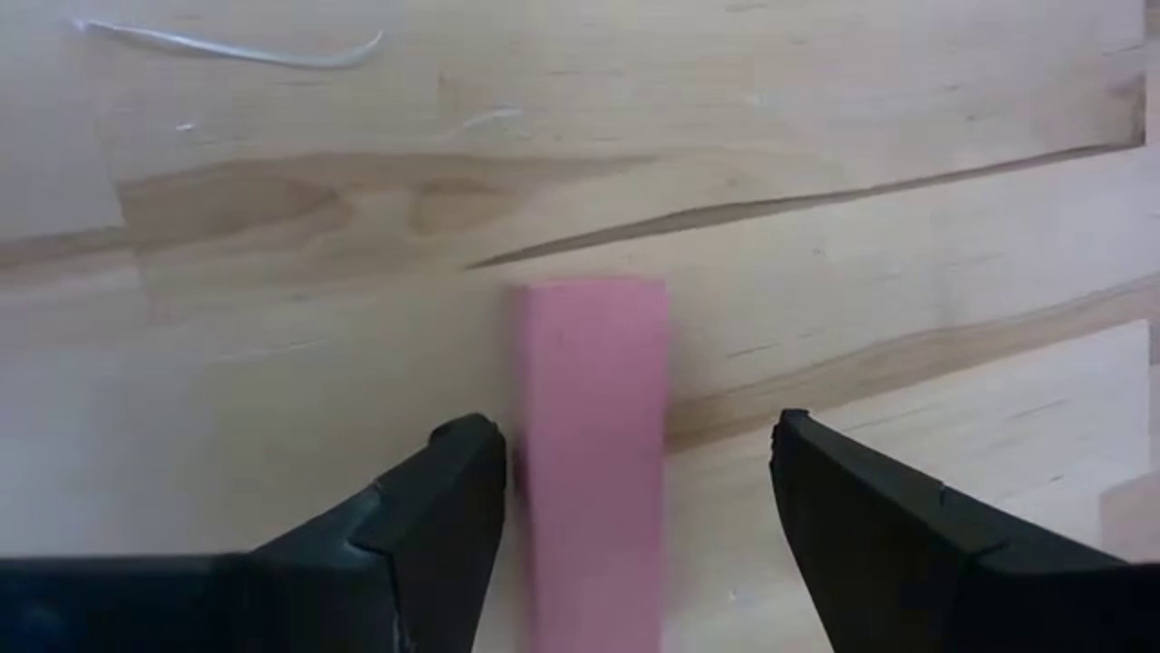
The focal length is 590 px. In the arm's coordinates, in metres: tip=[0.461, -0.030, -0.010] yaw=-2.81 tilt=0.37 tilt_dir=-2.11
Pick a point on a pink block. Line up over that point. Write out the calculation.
Pink block: at (589, 456)
Spot straight below the gripper: (639, 434)
Offset right in the image ≈ -0.013 m
Offset up in the image ≈ 0.000 m
Image right, in the arm's axes = (cos(yaw), sin(yaw)) = (cos(-2.81), sin(-2.81)) = (-0.946, -0.326)
Image up, in the arm's axes = (-sin(yaw), cos(yaw)) = (0.326, -0.946)
Move = offset right × image right + offset up × image up = -0.013 × (-0.946, -0.326) + 0.000 × (0.326, -0.946) = (0.012, 0.004) m
New position = tip + move = (0.461, -0.030) + (0.012, 0.004) = (0.473, -0.026) m
Length of the move = √(0.012² + 0.004²) = 0.013 m
Already lined up (within 0.02 m)? 0.013 < 0.02, so yes
